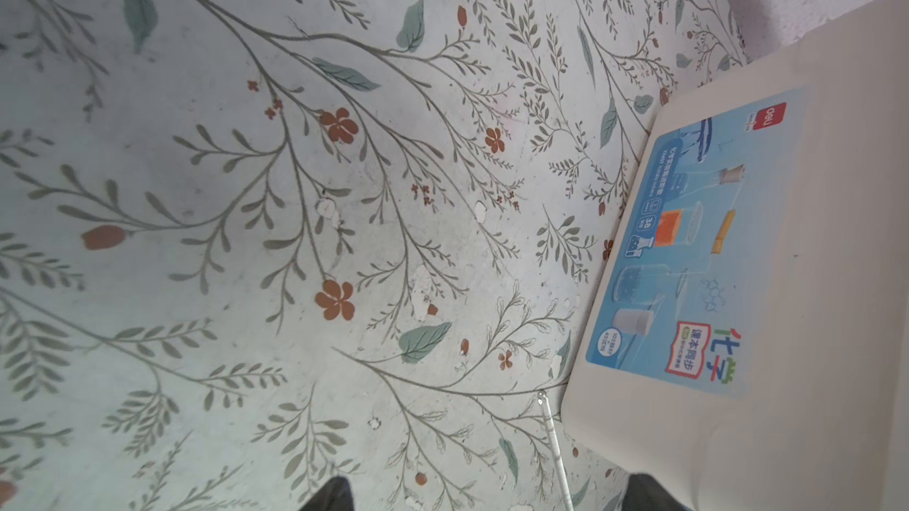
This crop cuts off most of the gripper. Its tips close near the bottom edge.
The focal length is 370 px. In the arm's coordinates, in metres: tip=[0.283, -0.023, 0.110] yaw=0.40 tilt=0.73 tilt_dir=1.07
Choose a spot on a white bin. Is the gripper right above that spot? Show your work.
White bin: pixel (805, 449)
Where the gripper would land: (364, 388)
Error right in the picture ≈ 0.132 m
Error up in the picture ≈ -0.012 m
Picture right, in the arm's axes = (cos(yaw), sin(yaw)) = (cos(0.40), sin(0.40)) = (0.921, 0.389)
Picture up, in the arm's axes = (-sin(yaw), cos(yaw)) = (-0.389, 0.921)
Move = error right × picture right + error up × picture up = 0.132 × (0.921, 0.389) + (-0.012) × (-0.389, 0.921) = (0.126, 0.040) m
Target = tip + move = (0.283, -0.023) + (0.126, 0.040) = (0.409, 0.017) m
Distance to move = √(0.126² + 0.040²) = 0.132 m
Lined up (within 0.02 m)? 0.132 ≥ 0.02, so no
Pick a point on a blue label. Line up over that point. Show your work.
Blue label: pixel (680, 308)
Where the gripper would land: (364, 388)
Error right in the picture ≈ 0.161 m
Error up in the picture ≈ 0.034 m
Picture right, in the arm's axes = (cos(yaw), sin(yaw)) = (cos(0.40), sin(0.40)) = (0.921, 0.389)
Picture up, in the arm's axes = (-sin(yaw), cos(yaw)) = (-0.389, 0.921)
Move = error right × picture right + error up × picture up = 0.161 × (0.921, 0.389) + 0.034 × (-0.389, 0.921) = (0.135, 0.094) m
Target = tip + move = (0.283, -0.023) + (0.135, 0.094) = (0.418, 0.071) m
Distance to move = √(0.135² + 0.094²) = 0.165 m
Already lined up (within 0.02 m)? 0.165 ≥ 0.02, so no
